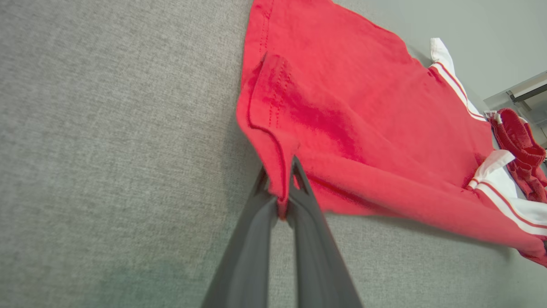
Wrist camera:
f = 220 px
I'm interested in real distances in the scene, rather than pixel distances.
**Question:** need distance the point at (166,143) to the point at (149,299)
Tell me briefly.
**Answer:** Around 71 mm.

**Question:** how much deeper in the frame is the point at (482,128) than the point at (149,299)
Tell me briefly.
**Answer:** 239 mm behind.

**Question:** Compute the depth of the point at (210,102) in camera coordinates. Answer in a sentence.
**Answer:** The depth is 128 mm.

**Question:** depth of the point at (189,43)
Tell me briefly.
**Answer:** 132 mm or so.

